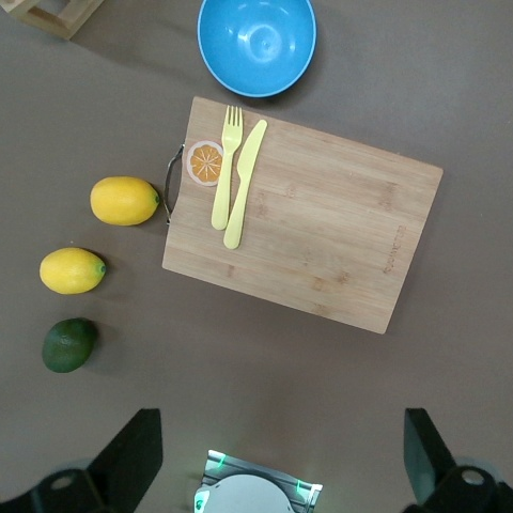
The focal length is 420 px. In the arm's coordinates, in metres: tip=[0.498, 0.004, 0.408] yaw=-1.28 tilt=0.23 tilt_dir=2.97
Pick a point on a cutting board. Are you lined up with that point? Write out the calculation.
Cutting board: pixel (339, 207)
Spot straight below the gripper: (333, 219)
Gap right in the picture ≈ 0.009 m
Gap up in the picture ≈ 0.015 m
Picture right, in the arm's axes = (cos(yaw), sin(yaw)) = (cos(-1.28), sin(-1.28)) = (0.287, -0.958)
Picture up, in the arm's axes = (-sin(yaw), cos(yaw)) = (0.958, 0.287)
Move = gap right × picture right + gap up × picture up = 0.009 × (0.287, -0.958) + 0.015 × (0.958, 0.287) = (0.017, -0.004) m
Goal = tip + move = (0.498, 0.004) + (0.017, -0.004) = (0.515, 0.000) m
Length of the move = √(0.017² + (-0.004)²) = 0.017 m
Lined up (within 0.02 m)? 0.017 < 0.02, so yes
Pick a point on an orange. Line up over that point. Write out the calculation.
Orange: pixel (205, 154)
Spot straight below the gripper: (333, 219)
Gap right in the picture ≈ -0.164 m
Gap up in the picture ≈ 0.087 m
Picture right, in the arm's axes = (cos(yaw), sin(yaw)) = (cos(-1.28), sin(-1.28)) = (0.287, -0.958)
Picture up, in the arm's axes = (-sin(yaw), cos(yaw)) = (0.958, 0.287)
Move = gap right × picture right + gap up × picture up = -0.164 × (0.287, -0.958) + 0.087 × (0.958, 0.287) = (0.036, 0.182) m
Goal = tip + move = (0.498, 0.004) + (0.036, 0.182) = (0.534, 0.186) m
Length of the move = √(0.036² + 0.182²) = 0.186 m
Lined up before the move (within 0.02 m)? 0.186 ≥ 0.02, so no
